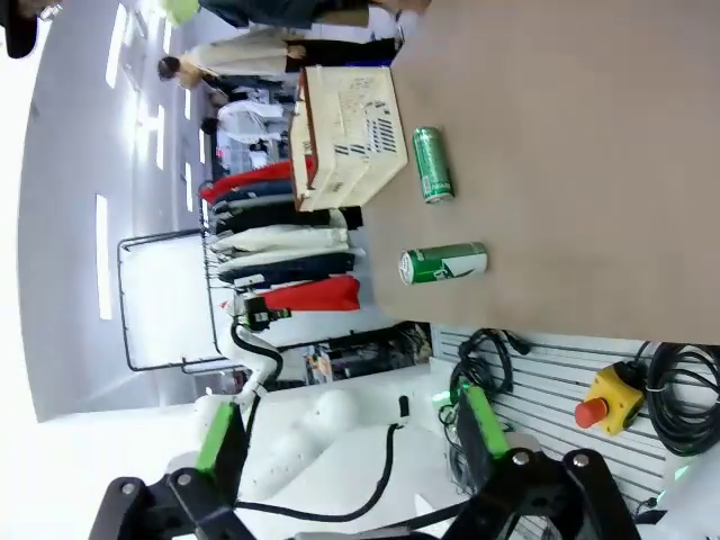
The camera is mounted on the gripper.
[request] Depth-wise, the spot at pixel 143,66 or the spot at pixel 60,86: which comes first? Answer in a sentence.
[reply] Between the spot at pixel 143,66 and the spot at pixel 60,86, the one closer to the camera is the spot at pixel 60,86.
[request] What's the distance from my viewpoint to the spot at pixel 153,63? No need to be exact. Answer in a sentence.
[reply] Along the camera's viewing axis, the spot at pixel 153,63 is 448 cm out.
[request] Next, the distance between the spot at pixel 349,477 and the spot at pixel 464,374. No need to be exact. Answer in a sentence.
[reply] The straight-line distance between the spot at pixel 349,477 and the spot at pixel 464,374 is 140 cm.
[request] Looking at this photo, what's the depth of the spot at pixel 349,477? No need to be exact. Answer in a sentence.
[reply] From the lens, the spot at pixel 349,477 is about 202 cm away.
